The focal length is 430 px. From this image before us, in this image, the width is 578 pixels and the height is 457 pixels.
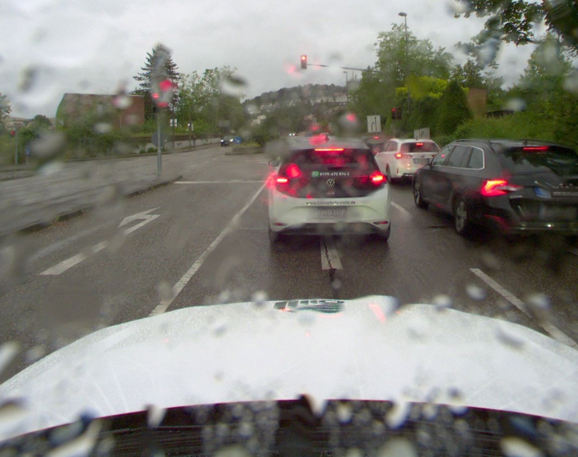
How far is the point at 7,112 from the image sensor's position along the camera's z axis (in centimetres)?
7157

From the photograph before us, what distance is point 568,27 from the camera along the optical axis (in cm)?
1042

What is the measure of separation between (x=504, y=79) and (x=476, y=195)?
78.6 metres

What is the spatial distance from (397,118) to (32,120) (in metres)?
31.8

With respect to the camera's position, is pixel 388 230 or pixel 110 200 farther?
pixel 110 200

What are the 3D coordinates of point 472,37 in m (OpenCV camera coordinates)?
(6.71, -6.80, 14.58)

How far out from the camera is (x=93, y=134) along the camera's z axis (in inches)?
1618

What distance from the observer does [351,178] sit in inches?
232

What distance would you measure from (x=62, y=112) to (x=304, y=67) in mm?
62821

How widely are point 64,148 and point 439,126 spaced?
1289 inches

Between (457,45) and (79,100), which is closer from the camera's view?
(457,45)

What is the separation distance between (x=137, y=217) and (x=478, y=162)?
6309mm

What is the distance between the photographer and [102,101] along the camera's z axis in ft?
245

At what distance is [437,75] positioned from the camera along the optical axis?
52040 mm

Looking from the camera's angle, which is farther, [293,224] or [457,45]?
[457,45]

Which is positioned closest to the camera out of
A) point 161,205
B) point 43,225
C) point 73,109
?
point 43,225

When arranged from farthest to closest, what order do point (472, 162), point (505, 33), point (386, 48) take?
point (386, 48) → point (505, 33) → point (472, 162)

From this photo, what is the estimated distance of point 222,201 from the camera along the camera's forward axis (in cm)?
1047

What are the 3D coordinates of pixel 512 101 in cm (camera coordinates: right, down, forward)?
(1242, -690, 2287)

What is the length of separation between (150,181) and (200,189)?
7.89 ft

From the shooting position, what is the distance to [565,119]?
10421 mm

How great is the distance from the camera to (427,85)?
45708mm

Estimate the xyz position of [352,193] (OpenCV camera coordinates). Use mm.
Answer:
(873, -478, 5961)
